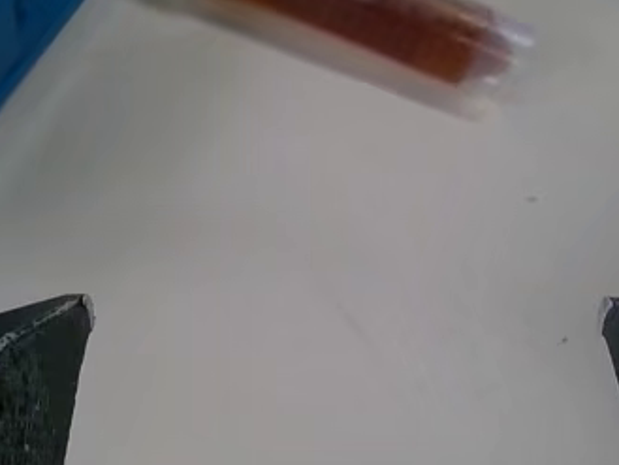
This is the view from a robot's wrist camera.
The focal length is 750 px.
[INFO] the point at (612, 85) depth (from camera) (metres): 0.279
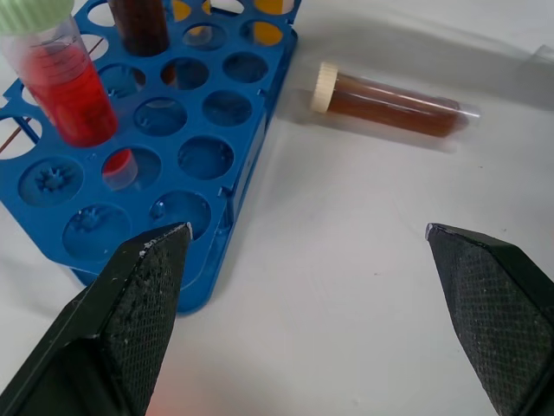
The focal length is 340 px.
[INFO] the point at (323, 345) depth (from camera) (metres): 0.176
